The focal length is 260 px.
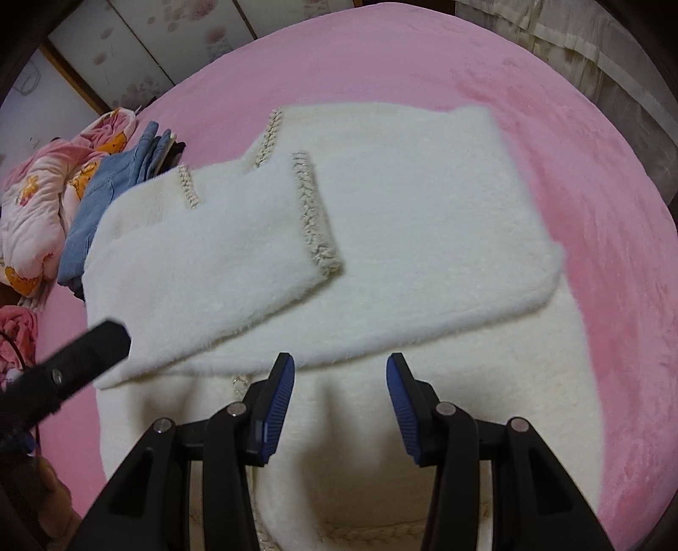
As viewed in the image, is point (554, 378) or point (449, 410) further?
point (554, 378)

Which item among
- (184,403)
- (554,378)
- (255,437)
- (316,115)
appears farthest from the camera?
(316,115)

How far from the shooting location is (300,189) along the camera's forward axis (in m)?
0.22

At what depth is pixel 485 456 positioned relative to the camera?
0.06 metres

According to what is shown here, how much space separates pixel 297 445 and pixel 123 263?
0.29m

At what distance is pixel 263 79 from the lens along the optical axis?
1.321ft

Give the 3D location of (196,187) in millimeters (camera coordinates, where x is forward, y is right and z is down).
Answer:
(279, -183, -134)

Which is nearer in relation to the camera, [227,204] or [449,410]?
[449,410]

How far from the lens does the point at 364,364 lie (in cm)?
16.1

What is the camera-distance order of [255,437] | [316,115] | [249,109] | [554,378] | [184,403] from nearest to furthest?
[255,437]
[554,378]
[184,403]
[316,115]
[249,109]

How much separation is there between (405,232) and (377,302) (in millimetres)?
56

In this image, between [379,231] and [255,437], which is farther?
[379,231]

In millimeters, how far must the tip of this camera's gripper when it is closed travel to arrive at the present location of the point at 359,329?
43

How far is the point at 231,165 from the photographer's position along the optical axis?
274 mm

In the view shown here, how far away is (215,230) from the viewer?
243mm

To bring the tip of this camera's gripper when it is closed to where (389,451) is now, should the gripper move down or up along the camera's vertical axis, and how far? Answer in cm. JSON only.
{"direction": "down", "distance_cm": 6.0}

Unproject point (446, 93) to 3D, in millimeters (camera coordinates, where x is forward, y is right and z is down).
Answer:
(238, 135, -250)

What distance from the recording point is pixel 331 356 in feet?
0.55

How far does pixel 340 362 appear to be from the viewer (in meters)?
0.17

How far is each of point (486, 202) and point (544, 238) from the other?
2.09 inches

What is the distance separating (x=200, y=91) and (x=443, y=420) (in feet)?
3.13

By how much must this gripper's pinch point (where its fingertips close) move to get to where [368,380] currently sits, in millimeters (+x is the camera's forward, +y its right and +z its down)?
(27, 17, 19)

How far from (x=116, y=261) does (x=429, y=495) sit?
393mm

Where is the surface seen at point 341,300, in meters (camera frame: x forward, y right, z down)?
(0.180, 0.001, 0.006)

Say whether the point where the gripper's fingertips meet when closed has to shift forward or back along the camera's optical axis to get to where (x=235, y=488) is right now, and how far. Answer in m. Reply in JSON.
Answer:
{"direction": "back", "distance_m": 0.085}

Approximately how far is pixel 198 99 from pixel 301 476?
85.6 cm

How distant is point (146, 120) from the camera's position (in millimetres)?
691
